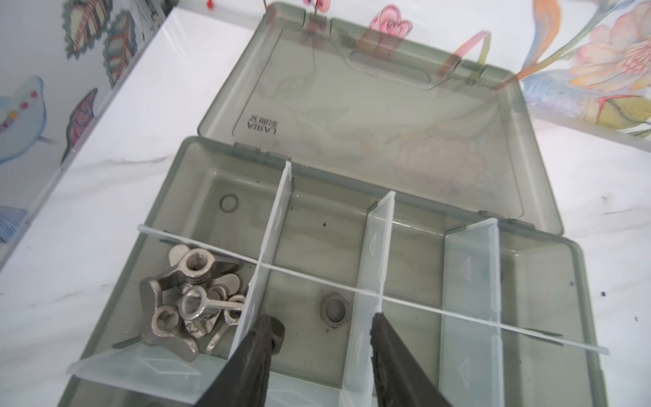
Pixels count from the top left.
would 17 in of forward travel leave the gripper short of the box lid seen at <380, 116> No
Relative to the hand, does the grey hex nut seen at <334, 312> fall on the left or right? Right, no doubt.
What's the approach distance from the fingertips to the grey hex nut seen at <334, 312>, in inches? 2.4 in more.
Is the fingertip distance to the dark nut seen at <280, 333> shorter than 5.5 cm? No
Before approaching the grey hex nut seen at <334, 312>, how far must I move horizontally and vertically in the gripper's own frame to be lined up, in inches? It's 0.4 in to the right and 2.7 in down in the gripper's frame.
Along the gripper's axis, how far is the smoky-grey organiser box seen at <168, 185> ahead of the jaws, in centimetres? About 7.7 cm, forward only.
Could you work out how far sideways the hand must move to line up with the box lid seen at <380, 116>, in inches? It's 2.5 in to the right.
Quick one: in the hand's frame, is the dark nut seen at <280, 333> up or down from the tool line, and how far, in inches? The up/down offset of the dark nut seen at <280, 333> from the tool axis, in the gripper's frame, is 2.8 in down.
